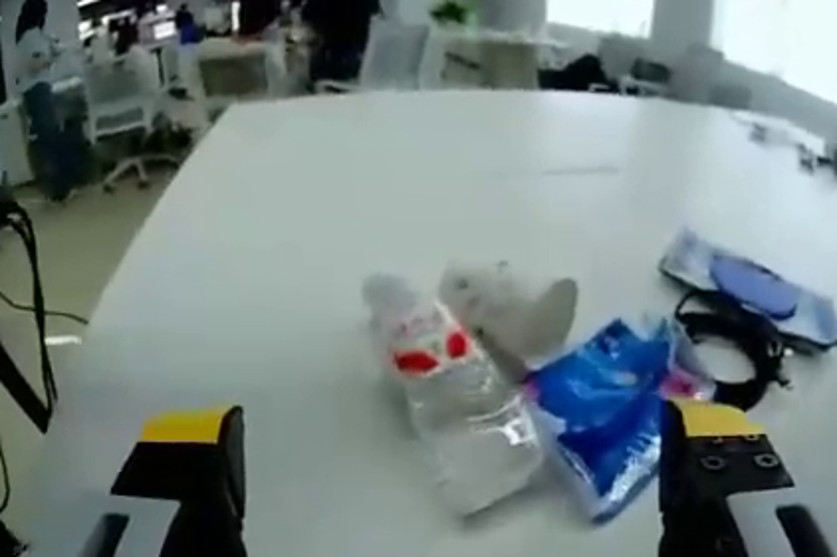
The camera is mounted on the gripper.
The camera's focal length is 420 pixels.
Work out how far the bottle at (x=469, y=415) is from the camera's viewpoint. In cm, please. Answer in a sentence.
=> The distance between the lens and the bottle at (x=469, y=415) is 20.5 cm.
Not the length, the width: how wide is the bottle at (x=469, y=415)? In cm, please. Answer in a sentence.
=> In reality, the bottle at (x=469, y=415) is 5.0 cm wide.
